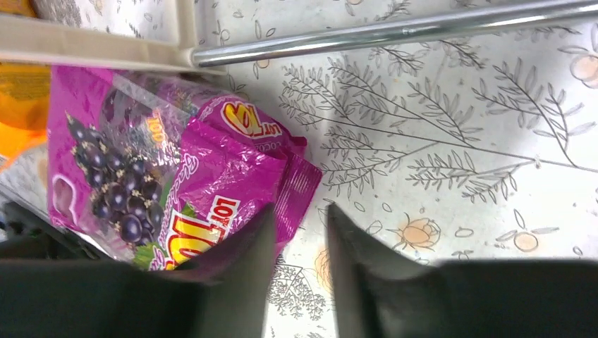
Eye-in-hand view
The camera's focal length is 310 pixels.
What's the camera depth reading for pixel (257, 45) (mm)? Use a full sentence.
Seen from the camera, pixel (257, 45) lies at a depth of 163 mm.

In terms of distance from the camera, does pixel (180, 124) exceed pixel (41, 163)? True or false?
false

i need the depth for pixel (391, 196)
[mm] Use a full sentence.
The camera sees pixel (391, 196) at a depth of 165 mm.

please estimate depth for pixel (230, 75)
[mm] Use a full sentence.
Pixel (230, 75) is at a depth of 196 mm.

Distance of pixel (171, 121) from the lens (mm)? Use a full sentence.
Seen from the camera, pixel (171, 121) lies at a depth of 142 mm.

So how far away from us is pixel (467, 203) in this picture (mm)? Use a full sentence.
Pixel (467, 203) sits 148 mm from the camera.

